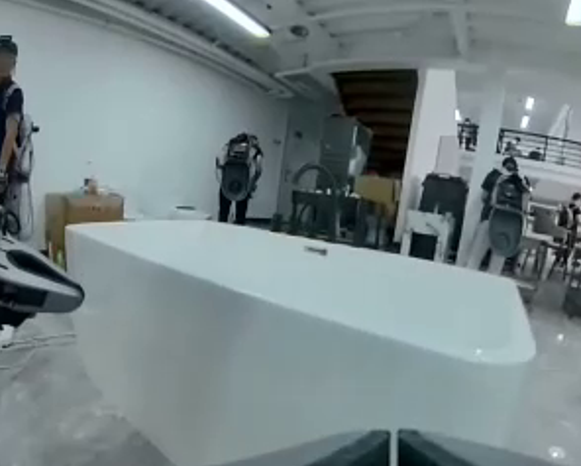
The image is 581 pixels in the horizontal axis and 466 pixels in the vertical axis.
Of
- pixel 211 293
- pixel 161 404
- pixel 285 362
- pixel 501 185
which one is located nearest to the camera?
pixel 285 362

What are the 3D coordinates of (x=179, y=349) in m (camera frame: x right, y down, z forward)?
(-0.222, 0.212, 0.564)

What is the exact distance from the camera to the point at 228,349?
467 mm

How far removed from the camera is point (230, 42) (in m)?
3.837

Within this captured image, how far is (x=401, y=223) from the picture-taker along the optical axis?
346.2cm

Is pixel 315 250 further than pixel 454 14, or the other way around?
pixel 454 14

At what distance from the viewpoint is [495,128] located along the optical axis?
2.595 m

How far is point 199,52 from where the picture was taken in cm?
366.3

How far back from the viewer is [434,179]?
3201 mm

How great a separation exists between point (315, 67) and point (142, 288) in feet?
13.109

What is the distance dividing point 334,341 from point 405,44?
381.4 cm

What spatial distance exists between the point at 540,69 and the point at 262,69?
3.601 m

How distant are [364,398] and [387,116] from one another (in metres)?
4.595

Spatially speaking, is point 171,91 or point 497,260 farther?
point 171,91

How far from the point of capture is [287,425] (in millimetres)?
402

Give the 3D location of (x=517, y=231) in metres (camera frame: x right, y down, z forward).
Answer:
(1.813, -0.076, 1.947)

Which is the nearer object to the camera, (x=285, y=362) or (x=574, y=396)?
(x=285, y=362)

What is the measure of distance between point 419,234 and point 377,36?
2464mm

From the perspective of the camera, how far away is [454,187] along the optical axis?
10.008ft

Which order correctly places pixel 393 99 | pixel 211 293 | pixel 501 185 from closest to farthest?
pixel 211 293, pixel 501 185, pixel 393 99

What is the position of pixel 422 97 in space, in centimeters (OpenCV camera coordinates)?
(149.3, -171.8, 327.8)

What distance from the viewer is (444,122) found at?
13.570 feet

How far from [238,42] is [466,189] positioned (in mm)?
3446
